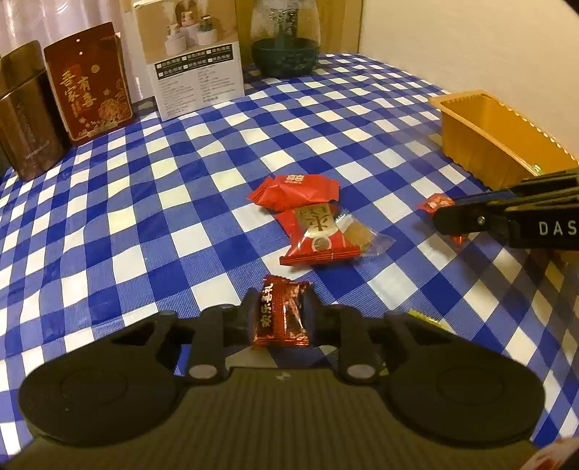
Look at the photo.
<question>From where the camera stands, is pixel x=272, y=125 or pixel x=398, y=417 closer?
A) pixel x=272, y=125
B) pixel x=398, y=417</question>
<answer>B) pixel x=398, y=417</answer>
<question>Measure the straight-line distance from pixel x=272, y=125 to pixel x=398, y=417.
A) 17.4 cm
B) 32.3 cm</question>
<answer>B) 32.3 cm</answer>
<question>Hey, which is nearer the camera, pixel x=333, y=315 or pixel x=104, y=37?
A) pixel x=333, y=315
B) pixel x=104, y=37</question>
<answer>A) pixel x=333, y=315</answer>
<question>How far off is pixel x=221, y=28 from whoever took this picture?
A) 20.1 cm
B) 9.8 cm
C) 14.1 cm
D) 28.7 cm</question>
<answer>D) 28.7 cm</answer>
<question>Seen from the camera, which is farther off, pixel x=256, y=56 or pixel x=252, y=186?
A) pixel x=256, y=56
B) pixel x=252, y=186</question>
<answer>A) pixel x=256, y=56</answer>
<question>Please give distance of pixel x=252, y=186 from pixel x=104, y=37.
A) 13.9 cm
B) 6.5 cm
C) 29.8 cm
D) 63.9 cm</question>
<answer>C) 29.8 cm</answer>
<question>How far from pixel x=333, y=315 is pixel x=256, y=56?
A) 24.1 cm
B) 91.1 cm
C) 46.8 cm
D) 177.4 cm</question>
<answer>C) 46.8 cm</answer>
